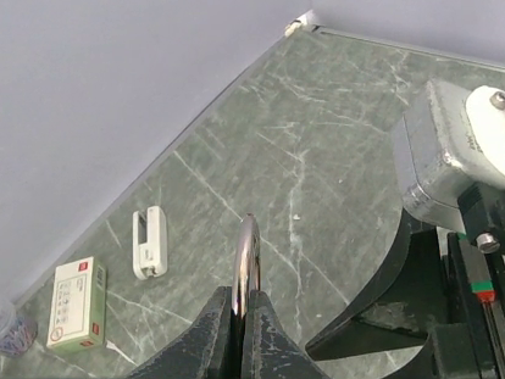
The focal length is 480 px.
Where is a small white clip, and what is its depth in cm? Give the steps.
Pixel: (150, 245)
Edges: (133, 243), (166, 243)
Span in the image = 166 − 133 = 33 px
True span ≈ 4.2 cm
Depth = focal length × true span / span in the image = 480 × 4.2 / 33 = 61.1 cm
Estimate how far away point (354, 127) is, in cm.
66.8
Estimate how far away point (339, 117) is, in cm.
68.7
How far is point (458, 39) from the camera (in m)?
0.729
